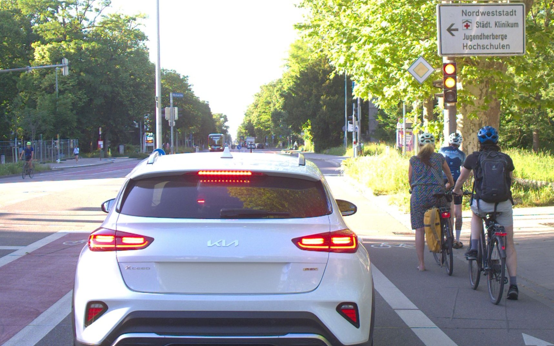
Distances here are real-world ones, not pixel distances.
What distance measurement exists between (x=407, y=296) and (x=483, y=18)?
38.9 feet

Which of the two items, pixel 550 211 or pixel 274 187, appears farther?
pixel 550 211

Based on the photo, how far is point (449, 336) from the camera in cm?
915

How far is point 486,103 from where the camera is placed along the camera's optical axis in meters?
25.6

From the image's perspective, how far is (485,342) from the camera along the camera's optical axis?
353 inches

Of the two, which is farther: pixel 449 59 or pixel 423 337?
pixel 449 59

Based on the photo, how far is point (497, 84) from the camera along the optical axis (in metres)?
25.6

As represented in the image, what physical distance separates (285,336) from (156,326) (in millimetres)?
723

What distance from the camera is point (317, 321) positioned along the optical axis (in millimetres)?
6060

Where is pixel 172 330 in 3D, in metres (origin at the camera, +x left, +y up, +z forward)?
(0.59, -0.88, 6.23)

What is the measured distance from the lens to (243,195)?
21.2ft

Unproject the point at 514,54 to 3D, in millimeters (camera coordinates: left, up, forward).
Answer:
(-4800, 2373, 22317)

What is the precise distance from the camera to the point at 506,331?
30.9ft

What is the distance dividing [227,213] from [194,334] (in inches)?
27.4

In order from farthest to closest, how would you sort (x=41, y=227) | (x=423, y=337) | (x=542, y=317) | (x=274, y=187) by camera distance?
(x=41, y=227) → (x=542, y=317) → (x=423, y=337) → (x=274, y=187)

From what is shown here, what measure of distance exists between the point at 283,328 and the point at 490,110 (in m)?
19.8

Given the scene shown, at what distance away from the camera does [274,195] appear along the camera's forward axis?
6.46m

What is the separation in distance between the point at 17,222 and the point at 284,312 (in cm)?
1606

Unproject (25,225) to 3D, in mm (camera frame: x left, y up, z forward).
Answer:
(4692, -969, 20614)

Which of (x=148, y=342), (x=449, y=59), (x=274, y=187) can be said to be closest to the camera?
(x=148, y=342)

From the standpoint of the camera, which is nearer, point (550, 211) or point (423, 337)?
point (423, 337)

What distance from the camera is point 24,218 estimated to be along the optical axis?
22285mm

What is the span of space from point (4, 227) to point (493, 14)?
10394 millimetres
